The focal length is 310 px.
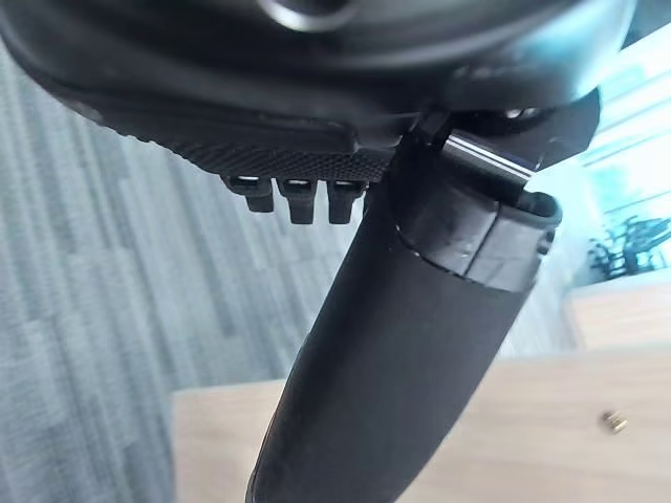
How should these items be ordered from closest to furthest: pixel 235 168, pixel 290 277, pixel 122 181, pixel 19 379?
pixel 235 168, pixel 19 379, pixel 122 181, pixel 290 277

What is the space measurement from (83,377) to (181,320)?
180mm

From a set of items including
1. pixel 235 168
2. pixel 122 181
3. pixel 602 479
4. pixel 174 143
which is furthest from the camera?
pixel 122 181

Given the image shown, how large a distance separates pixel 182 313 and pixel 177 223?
20.6 centimetres

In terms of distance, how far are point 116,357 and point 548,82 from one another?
69.2 cm

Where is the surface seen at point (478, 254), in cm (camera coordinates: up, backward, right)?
(0.2, -5.1, 2.1)

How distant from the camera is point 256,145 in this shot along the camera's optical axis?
5.9cm

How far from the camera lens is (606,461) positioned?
15.3 centimetres

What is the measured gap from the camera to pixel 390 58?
3.9cm

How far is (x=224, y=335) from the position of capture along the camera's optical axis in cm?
70.4

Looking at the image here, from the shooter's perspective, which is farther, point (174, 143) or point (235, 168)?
point (235, 168)

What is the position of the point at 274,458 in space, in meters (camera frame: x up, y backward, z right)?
(-0.047, -0.077, -0.018)

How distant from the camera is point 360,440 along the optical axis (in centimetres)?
6.3

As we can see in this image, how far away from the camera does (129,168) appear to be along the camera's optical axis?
673 millimetres

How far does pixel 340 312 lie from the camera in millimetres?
61

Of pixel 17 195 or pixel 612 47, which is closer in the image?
pixel 612 47

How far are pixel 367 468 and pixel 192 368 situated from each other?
0.67m

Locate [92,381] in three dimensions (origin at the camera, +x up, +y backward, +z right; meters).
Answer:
(-0.188, -0.515, -0.419)

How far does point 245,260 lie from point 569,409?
29.16 inches

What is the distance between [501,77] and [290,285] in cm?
84.7

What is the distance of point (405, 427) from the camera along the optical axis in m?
0.06

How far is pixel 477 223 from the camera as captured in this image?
0.05m

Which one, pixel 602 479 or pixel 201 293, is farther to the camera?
pixel 201 293
